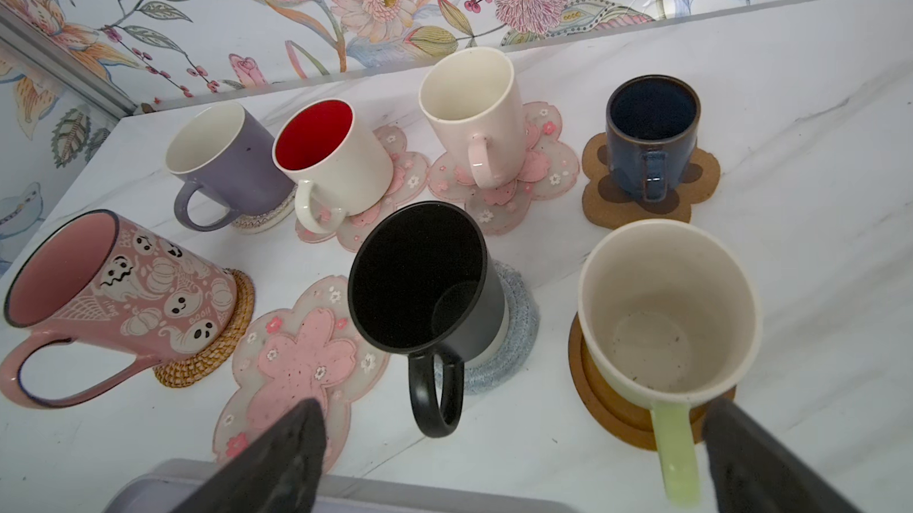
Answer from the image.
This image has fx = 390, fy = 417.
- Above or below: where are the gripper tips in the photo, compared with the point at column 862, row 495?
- The gripper tips appear above the point at column 862, row 495 in the photo.
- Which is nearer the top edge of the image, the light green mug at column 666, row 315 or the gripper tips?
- The light green mug at column 666, row 315 is nearer the top of the image than the gripper tips.
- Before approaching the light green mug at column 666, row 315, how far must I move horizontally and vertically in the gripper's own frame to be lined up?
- Shift 11.2 centimeters to the right and 10.0 centimeters down.
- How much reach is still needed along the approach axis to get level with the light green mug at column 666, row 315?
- Around 14.3 centimeters forward.
